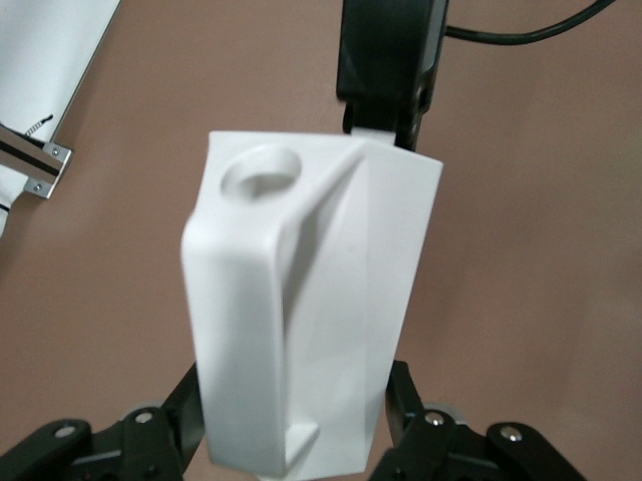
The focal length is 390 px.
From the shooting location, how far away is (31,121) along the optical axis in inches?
22.82

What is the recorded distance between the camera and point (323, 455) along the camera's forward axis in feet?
0.543

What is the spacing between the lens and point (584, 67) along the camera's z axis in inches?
25.29

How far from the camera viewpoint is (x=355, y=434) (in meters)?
0.171

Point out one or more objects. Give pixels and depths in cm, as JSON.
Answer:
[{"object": "cup", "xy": [311, 301], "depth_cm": 15.1}]

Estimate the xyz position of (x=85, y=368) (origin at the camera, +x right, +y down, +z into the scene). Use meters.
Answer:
(-0.336, 0.174, 0.544)

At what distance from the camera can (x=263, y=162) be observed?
0.453ft

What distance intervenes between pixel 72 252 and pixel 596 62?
88.4 cm

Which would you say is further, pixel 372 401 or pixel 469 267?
pixel 469 267

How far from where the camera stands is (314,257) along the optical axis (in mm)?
146

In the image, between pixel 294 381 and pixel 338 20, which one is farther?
pixel 338 20

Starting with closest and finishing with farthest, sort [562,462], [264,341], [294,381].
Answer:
1. [562,462]
2. [264,341]
3. [294,381]

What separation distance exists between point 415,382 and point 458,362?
0.233ft

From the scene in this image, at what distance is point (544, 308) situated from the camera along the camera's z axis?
587mm

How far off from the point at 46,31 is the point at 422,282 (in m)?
0.695

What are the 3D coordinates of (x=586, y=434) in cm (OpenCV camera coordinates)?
(38.6, 27.9, 56.8)

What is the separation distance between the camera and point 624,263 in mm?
603

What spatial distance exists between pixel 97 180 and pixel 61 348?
0.247m
